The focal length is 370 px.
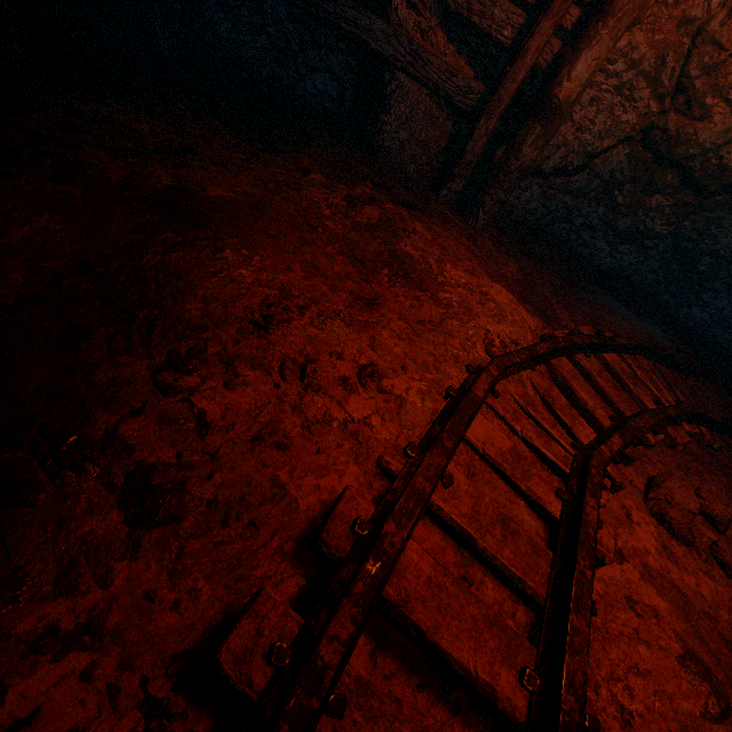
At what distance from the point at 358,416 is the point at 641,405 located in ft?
8.45

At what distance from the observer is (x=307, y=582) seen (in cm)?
124

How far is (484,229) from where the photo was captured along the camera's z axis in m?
4.07

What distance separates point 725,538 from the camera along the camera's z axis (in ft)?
7.66

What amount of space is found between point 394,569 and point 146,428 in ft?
3.17

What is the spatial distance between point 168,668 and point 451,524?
3.28ft

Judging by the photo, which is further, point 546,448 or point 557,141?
point 557,141

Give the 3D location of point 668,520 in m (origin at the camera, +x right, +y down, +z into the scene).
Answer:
(1.77, 0.91, 2.15)

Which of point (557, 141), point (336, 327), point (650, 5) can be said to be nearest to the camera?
point (336, 327)

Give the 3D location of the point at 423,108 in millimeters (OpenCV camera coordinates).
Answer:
(573, -2560, 3633)

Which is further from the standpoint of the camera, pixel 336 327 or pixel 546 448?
pixel 546 448

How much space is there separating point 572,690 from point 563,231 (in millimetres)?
5310

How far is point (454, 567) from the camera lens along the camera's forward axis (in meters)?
1.44

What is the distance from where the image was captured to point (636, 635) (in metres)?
1.56

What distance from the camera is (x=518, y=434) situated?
2002mm

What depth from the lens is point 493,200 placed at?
3.81 metres

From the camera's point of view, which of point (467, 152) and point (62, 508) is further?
point (467, 152)

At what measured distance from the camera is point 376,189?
10.8ft

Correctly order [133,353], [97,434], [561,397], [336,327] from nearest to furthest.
[97,434] → [133,353] → [336,327] → [561,397]

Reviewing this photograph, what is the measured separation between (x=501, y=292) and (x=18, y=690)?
9.95 feet

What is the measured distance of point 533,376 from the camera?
238 cm

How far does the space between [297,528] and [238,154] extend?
2.60 metres

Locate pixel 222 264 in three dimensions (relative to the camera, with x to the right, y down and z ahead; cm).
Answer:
(-67, -47, 172)
